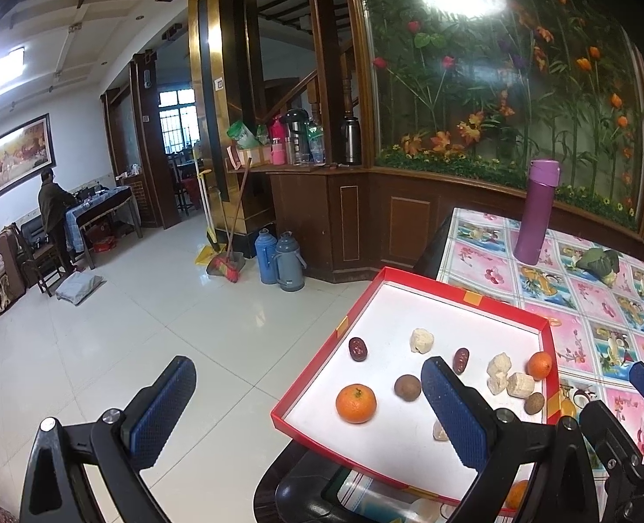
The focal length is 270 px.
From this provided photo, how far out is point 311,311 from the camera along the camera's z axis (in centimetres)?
150.7

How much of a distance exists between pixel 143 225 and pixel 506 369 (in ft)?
13.38

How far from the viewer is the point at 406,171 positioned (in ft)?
4.30

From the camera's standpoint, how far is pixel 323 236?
1586mm

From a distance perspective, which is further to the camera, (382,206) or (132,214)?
(132,214)

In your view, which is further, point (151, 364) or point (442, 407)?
point (151, 364)

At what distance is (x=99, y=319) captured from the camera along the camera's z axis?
146.5cm

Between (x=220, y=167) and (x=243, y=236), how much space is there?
562 mm

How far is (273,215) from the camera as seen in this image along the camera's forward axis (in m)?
2.17

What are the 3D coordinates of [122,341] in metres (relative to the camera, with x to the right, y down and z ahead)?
(-1.234, 0.481, 1.284)

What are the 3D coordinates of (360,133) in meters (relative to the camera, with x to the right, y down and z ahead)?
(0.218, -0.711, 1.362)

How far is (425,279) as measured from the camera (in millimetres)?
338

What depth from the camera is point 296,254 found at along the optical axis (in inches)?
62.71

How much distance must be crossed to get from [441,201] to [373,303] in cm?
114.3

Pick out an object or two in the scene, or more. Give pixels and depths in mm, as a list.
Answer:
- red-walled tray (442, 315): 310 mm
- black chair (303, 486): 150 mm
- purple flask (534, 211): 390 mm

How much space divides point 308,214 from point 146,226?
2.88 metres

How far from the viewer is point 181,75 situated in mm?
3494

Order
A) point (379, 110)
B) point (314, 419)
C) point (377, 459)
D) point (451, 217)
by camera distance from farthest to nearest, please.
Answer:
1. point (379, 110)
2. point (451, 217)
3. point (314, 419)
4. point (377, 459)
